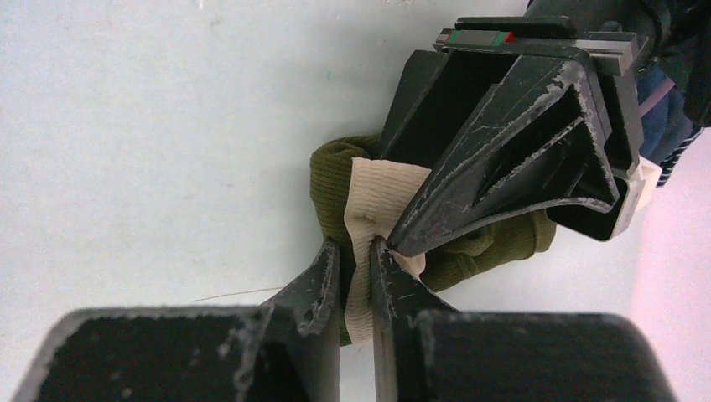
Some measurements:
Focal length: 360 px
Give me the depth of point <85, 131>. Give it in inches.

I'd estimate 4.0 inches.

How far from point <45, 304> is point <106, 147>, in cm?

Straight line: 4.7 centimeters.

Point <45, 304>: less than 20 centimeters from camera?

Yep.

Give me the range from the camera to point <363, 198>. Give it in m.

0.131 meters, roughly.

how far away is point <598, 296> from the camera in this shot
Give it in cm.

That's 42.7 centimeters.

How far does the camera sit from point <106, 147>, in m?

Estimated at 0.104 meters.

